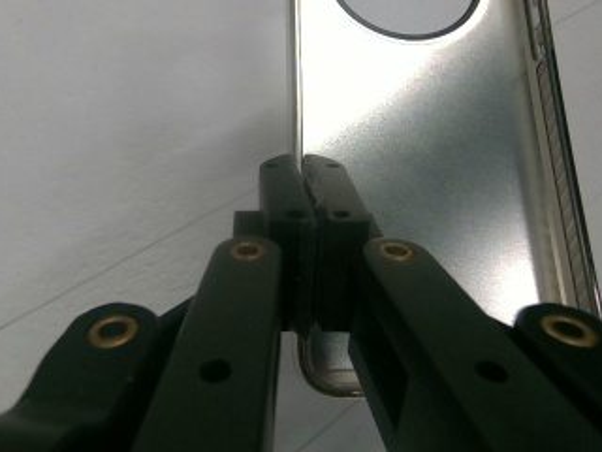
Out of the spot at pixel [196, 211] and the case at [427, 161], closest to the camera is the case at [427, 161].
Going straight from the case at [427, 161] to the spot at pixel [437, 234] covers 25 millimetres.
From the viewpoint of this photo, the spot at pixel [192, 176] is 177 millimetres away.
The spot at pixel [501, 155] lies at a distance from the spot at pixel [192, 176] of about 120 millimetres.
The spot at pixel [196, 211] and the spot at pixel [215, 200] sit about 10 millimetres from each other.
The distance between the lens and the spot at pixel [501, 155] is 142 millimetres.
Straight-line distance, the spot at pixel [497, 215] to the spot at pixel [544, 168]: 25 millimetres.
